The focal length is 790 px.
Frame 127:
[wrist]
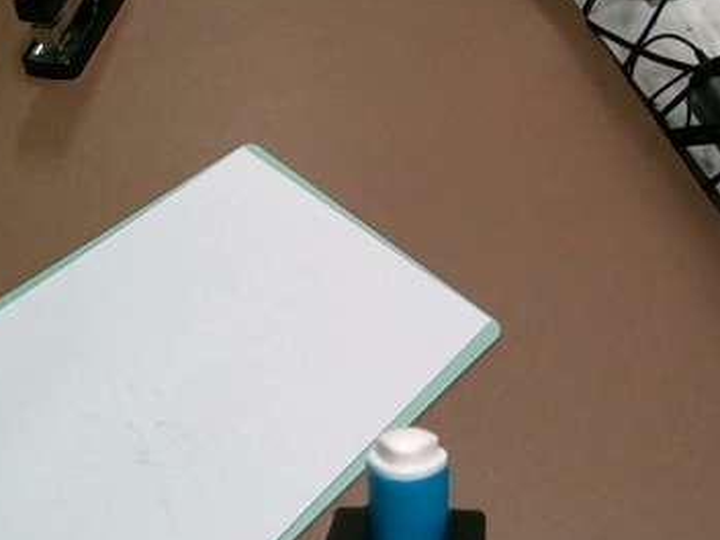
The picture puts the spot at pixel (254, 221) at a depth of 0.51 m.
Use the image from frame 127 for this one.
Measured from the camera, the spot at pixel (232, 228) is 0.51 m away.
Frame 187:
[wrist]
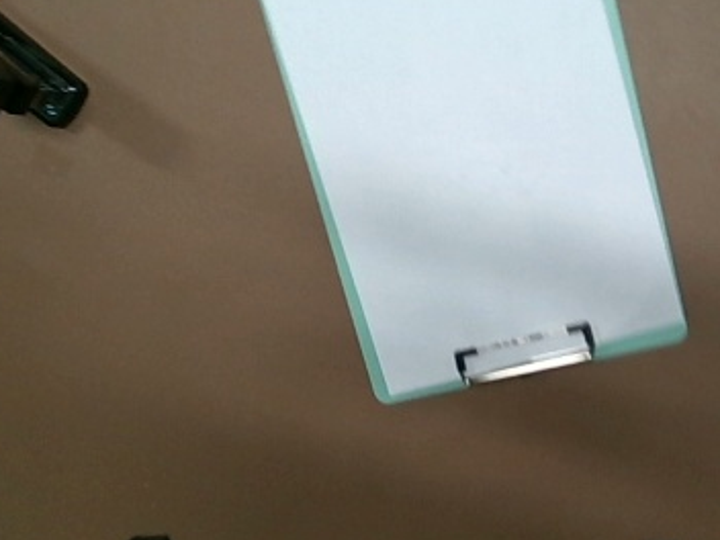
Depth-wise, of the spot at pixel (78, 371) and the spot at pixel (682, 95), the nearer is the spot at pixel (682, 95).
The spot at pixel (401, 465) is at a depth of 0.58 m.
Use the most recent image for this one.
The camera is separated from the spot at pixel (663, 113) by 0.49 m.
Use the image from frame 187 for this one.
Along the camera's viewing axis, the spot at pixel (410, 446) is 0.57 m out.
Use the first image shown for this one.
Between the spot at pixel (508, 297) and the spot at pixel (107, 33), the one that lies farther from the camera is the spot at pixel (107, 33).
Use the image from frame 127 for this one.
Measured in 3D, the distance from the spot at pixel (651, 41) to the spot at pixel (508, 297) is 0.28 m.
